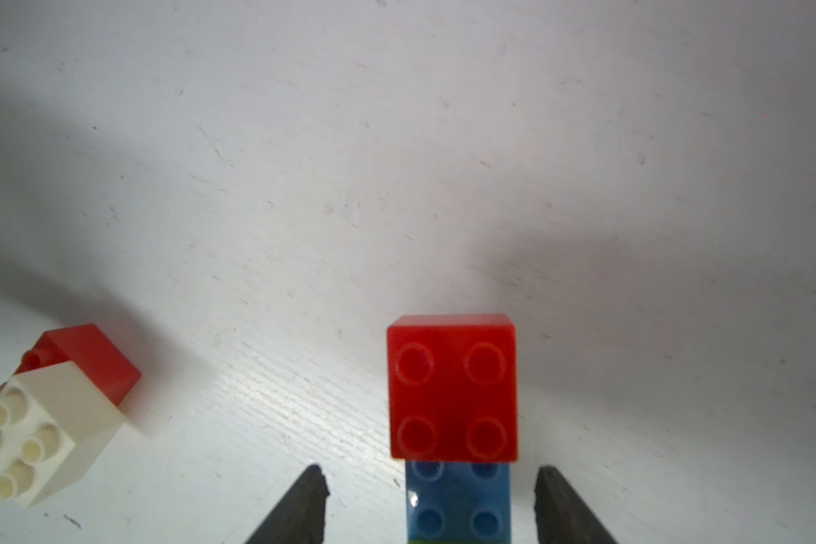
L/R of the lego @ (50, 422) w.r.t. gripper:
left
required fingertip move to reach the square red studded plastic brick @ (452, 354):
7 millimeters to the right, 35 millimeters up, 7 millimeters forward
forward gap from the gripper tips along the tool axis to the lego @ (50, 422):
28 millimeters
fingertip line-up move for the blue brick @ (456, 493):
9 millimeters to the right, 10 millimeters down
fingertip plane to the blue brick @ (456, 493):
6 millimeters
